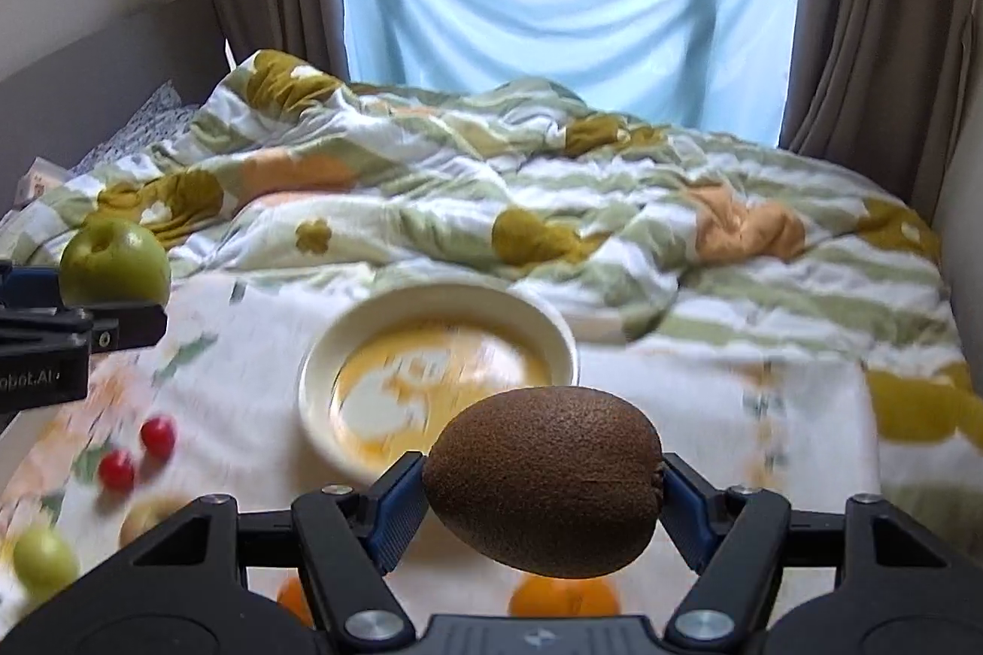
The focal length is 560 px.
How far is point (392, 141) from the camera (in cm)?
96.7
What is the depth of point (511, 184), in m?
1.01
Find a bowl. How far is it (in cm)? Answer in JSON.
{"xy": [553, 335], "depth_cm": 39.9}
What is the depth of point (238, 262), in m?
0.80
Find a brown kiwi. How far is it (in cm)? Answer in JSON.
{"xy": [545, 481], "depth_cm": 11.1}
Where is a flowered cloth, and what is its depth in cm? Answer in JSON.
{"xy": [793, 410], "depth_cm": 38.1}
